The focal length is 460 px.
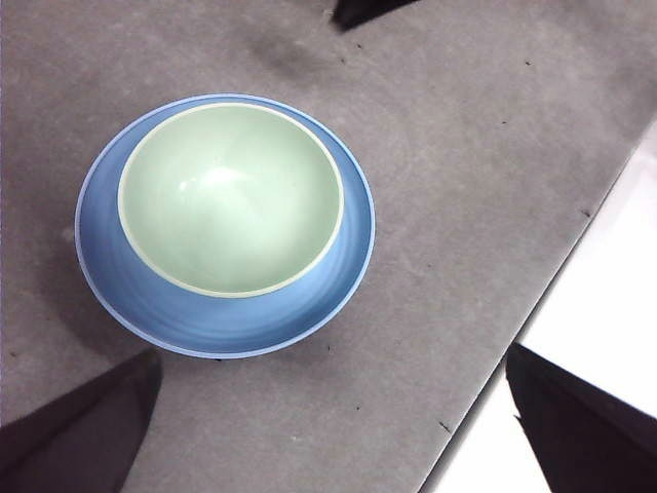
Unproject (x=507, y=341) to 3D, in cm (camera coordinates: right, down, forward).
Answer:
(12.5, 6.9, 34.2)

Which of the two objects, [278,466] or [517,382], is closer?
[517,382]

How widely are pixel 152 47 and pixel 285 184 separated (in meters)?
0.181

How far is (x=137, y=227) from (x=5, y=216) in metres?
0.118

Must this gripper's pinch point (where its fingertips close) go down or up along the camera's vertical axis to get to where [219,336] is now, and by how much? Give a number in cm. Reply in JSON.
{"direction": "down", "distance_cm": 2.6}

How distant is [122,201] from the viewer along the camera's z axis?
27.4cm

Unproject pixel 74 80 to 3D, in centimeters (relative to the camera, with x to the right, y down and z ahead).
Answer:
(-20.9, -13.3, 37.3)

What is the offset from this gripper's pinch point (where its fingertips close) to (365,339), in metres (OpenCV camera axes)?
(0.020, 0.036, 0.205)

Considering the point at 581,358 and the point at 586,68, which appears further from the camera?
the point at 586,68

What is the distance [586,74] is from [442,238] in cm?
24.7

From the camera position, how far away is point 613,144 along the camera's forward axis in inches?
16.90

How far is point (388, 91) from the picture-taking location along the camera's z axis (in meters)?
0.411

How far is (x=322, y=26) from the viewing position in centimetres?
43.0

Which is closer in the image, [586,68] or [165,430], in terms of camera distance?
[165,430]

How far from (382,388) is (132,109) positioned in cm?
28.6

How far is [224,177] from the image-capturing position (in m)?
0.345

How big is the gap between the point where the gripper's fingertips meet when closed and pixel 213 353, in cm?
17.4

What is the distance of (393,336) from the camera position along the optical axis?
33.2 centimetres

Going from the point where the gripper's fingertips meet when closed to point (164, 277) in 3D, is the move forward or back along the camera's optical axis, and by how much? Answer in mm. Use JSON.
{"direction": "forward", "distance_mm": 159}

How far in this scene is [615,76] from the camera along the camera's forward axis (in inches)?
18.25

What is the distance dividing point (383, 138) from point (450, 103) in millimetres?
77

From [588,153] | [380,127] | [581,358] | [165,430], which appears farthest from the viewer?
[588,153]

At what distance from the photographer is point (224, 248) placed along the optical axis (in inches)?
13.02

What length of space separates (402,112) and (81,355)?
1.007ft

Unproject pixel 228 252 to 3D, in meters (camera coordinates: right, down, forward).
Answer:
(-0.076, 0.004, 0.330)

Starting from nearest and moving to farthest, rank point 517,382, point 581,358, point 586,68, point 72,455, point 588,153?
point 72,455 < point 517,382 < point 581,358 < point 588,153 < point 586,68

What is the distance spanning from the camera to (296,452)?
29.4 cm
